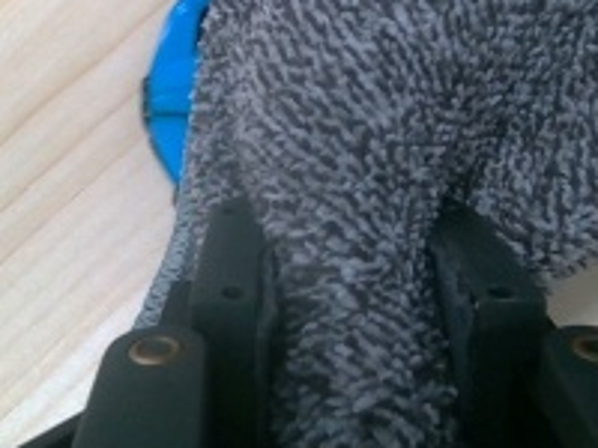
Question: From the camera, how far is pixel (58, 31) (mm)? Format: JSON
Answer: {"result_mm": 166}

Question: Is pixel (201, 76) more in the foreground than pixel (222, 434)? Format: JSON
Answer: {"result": false}

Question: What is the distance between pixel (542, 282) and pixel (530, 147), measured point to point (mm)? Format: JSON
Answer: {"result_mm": 20}

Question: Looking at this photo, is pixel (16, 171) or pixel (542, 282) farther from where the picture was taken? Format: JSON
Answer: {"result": "pixel (16, 171)"}

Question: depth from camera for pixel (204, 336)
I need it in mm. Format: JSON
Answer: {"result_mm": 75}

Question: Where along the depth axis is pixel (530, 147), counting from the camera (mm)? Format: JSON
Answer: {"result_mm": 97}

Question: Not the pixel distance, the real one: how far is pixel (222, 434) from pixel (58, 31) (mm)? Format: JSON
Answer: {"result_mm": 128}

